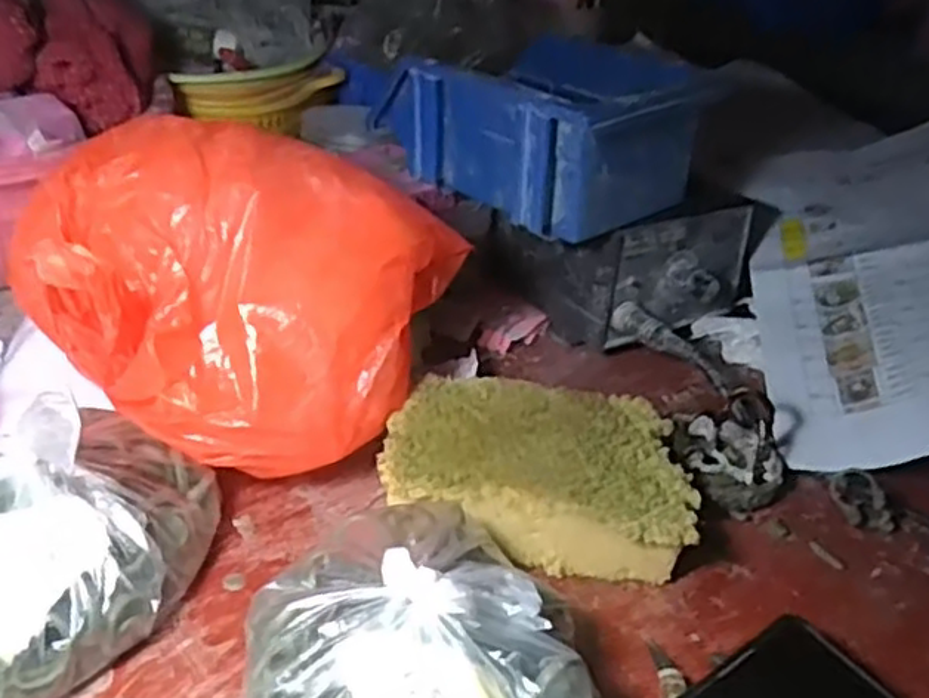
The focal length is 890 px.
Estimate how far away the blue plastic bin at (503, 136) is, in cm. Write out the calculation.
Edges: (340, 99), (691, 151)
Physical span ≈ 21.1 cm
Span in pixels = √((691 − 340)² + (151 − 99)²) = 355 px
Distance = focal length × physical span ÷ span in pixels = 890 × 21.1 ÷ 355 = 52.9 cm
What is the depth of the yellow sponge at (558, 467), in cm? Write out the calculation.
Edges: (378, 454), (702, 501)
Physical span ≈ 15.4 cm
Span in pixels = √((702 − 378)² + (501 − 454)²) = 327 px
Distance = focal length × physical span ÷ span in pixels = 890 × 15.4 ÷ 327 = 41.9 cm
